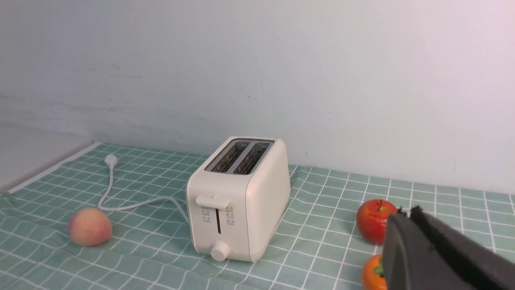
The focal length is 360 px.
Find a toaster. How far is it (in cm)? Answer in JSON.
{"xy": [237, 201], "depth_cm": 58.9}
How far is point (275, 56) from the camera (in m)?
0.886
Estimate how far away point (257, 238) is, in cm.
62.6
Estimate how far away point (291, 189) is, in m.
0.893
